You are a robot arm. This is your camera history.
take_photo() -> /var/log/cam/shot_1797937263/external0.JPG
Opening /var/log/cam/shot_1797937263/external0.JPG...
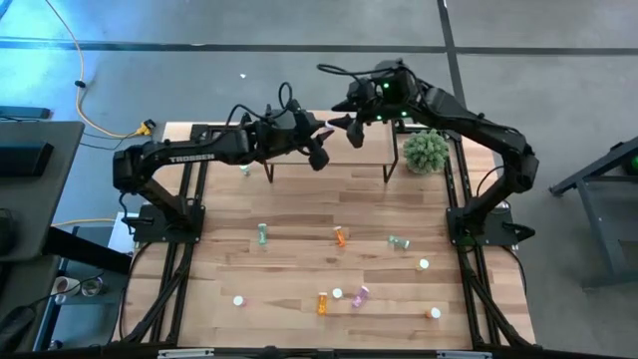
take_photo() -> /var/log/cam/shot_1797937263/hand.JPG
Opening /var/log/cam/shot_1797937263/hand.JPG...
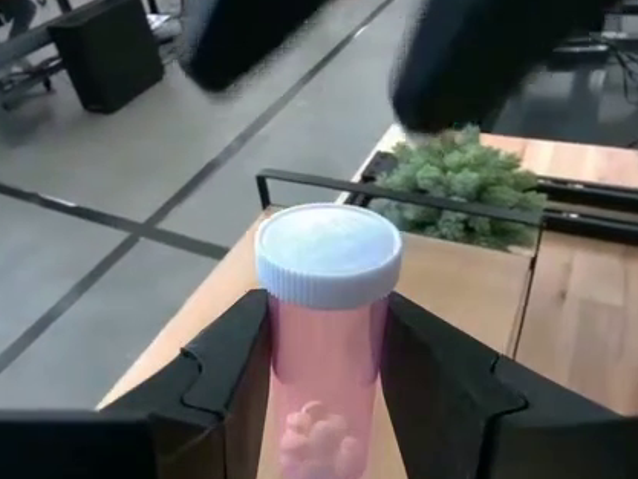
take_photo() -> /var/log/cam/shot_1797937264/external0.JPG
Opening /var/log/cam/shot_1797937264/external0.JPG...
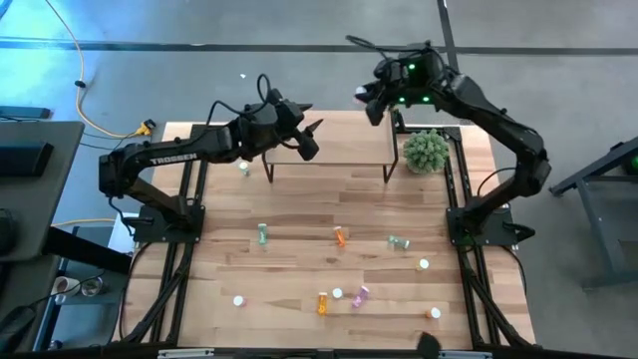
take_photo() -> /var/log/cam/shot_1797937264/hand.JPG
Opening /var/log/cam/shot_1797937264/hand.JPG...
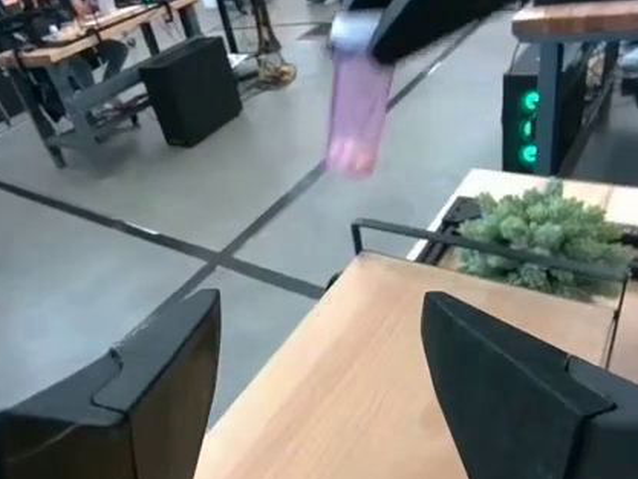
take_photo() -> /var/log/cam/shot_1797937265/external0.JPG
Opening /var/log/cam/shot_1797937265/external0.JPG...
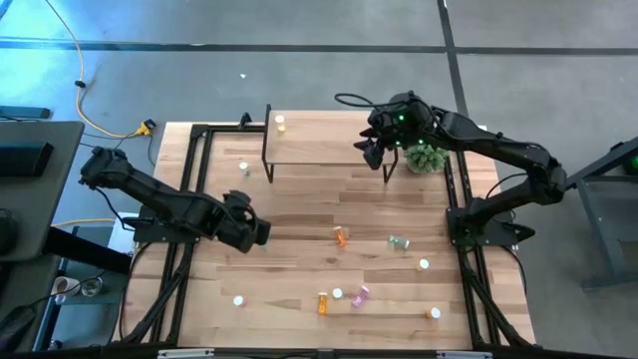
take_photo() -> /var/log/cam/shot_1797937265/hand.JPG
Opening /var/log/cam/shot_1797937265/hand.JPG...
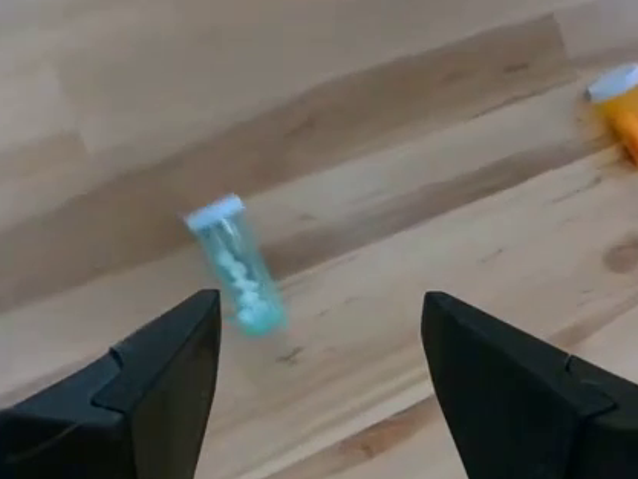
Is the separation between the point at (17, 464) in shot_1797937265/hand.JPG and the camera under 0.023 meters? No.
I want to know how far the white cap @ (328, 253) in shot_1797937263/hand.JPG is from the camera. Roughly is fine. 0.1 meters.
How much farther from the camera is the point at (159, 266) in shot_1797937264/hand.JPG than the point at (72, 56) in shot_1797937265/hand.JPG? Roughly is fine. 2.0 meters.
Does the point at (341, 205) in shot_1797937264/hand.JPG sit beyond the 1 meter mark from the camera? Yes.
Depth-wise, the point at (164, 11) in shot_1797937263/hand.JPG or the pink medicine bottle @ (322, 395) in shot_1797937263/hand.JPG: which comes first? The pink medicine bottle @ (322, 395) in shot_1797937263/hand.JPG.
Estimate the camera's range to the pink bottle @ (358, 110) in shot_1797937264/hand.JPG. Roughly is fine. 0.2 meters.
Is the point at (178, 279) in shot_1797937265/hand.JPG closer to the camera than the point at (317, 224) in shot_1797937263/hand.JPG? No.
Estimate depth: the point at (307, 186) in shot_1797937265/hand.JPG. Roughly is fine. 0.3 meters.
